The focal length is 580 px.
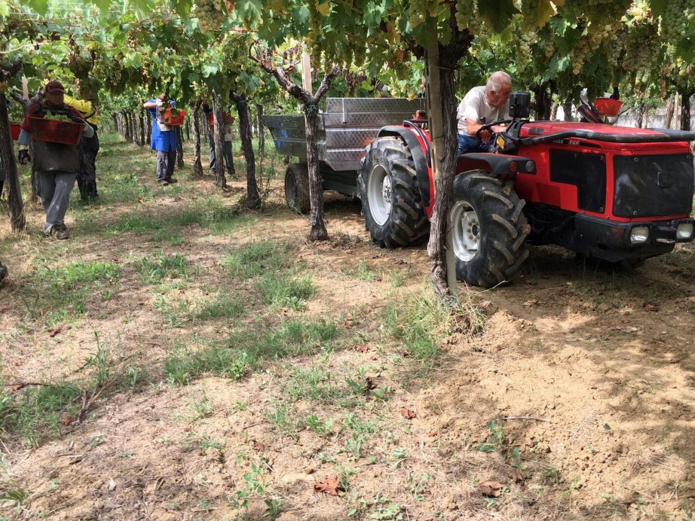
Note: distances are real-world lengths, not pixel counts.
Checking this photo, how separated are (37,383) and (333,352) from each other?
189 cm

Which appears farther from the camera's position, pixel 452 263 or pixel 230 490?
pixel 452 263

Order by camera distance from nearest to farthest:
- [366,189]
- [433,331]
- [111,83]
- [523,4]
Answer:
[523,4] → [433,331] → [366,189] → [111,83]

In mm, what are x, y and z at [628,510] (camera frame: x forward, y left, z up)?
(2542, -1221, -1088)

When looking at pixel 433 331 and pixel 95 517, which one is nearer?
pixel 95 517

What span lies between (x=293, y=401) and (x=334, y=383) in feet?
1.01

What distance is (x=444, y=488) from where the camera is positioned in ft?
8.87

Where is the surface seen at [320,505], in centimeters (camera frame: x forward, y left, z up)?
(261, 12, -109)

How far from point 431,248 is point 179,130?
43.9 ft

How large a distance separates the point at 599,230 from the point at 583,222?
15 centimetres

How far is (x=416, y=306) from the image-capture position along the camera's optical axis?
14.4 feet

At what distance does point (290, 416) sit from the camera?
3242 millimetres

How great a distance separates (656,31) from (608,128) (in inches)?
31.5

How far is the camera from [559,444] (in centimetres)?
297

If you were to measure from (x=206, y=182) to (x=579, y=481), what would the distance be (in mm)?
11352

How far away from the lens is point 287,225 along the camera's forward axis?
8.16 meters

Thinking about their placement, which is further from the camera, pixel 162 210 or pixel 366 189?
pixel 162 210

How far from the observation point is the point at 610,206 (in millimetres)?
4376

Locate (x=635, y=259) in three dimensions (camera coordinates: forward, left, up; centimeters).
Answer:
(521, -256, 1)

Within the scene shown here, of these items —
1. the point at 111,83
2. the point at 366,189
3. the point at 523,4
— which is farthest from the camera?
the point at 111,83

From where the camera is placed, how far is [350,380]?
3564mm

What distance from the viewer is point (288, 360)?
3937 mm

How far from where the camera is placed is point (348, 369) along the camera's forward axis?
3.77 meters
